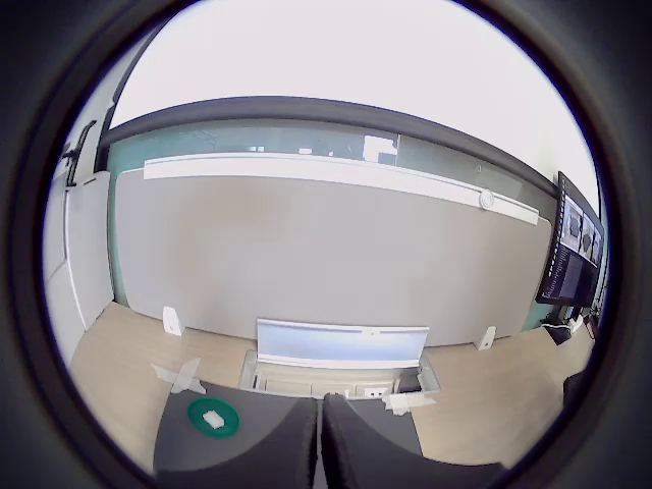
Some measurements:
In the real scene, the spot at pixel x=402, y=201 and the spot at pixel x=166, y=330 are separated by 0.509 meters, point to point.
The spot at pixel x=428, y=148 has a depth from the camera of 0.408 meters.
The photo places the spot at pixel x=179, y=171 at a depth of 0.382 meters.
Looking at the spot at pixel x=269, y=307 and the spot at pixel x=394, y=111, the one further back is the spot at pixel x=269, y=307.
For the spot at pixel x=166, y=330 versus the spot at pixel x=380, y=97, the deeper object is the spot at pixel x=166, y=330.
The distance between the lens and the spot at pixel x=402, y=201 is 0.419 meters.
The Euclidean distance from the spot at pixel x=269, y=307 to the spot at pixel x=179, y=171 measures 0.278 meters.
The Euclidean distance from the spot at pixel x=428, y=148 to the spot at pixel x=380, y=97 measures 0.113 meters.
